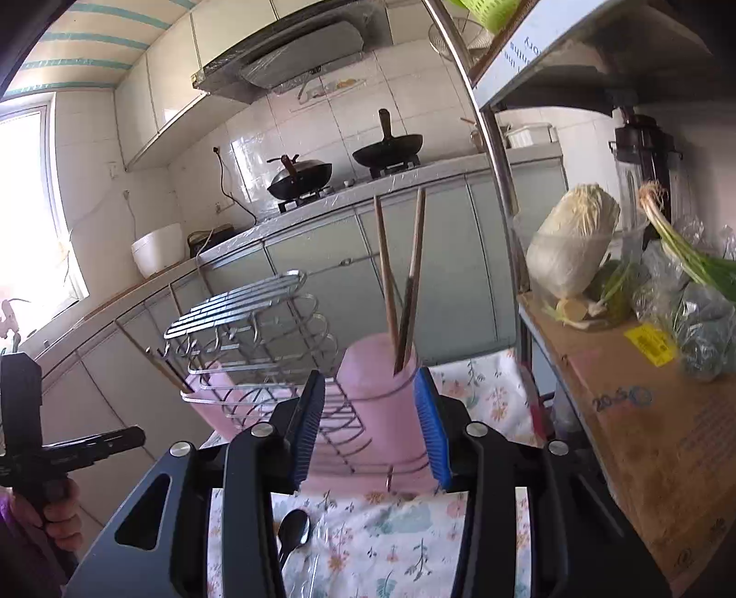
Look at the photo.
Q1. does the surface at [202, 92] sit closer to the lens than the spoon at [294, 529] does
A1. no

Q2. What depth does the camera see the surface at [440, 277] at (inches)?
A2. 39.4 in

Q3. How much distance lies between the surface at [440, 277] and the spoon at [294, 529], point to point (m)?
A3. 0.910 m

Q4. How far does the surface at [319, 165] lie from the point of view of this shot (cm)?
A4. 112.7 cm

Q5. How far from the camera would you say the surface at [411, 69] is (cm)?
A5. 110.7 cm

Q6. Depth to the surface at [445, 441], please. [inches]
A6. 2.9 in

